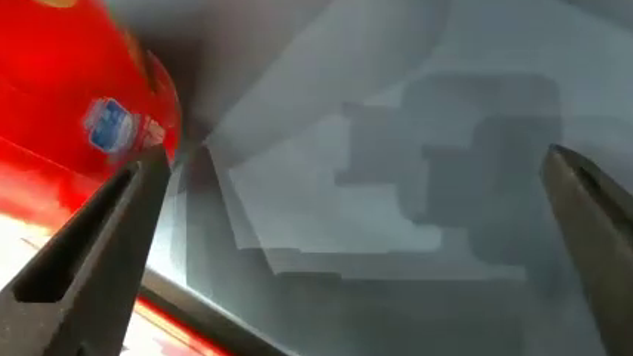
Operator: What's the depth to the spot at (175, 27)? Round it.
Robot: The range from the camera to the spot at (175, 27) is 6 inches.
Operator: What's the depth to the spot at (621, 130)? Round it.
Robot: The range from the camera to the spot at (621, 130) is 6 inches.
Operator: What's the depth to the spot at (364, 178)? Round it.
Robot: The range from the camera to the spot at (364, 178) is 6 inches.
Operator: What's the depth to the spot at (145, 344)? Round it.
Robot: The range from the camera to the spot at (145, 344) is 5 inches.
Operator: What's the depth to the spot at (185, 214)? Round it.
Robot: The range from the camera to the spot at (185, 214) is 6 inches.
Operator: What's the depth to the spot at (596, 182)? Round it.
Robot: The range from the camera to the spot at (596, 182) is 4 inches.
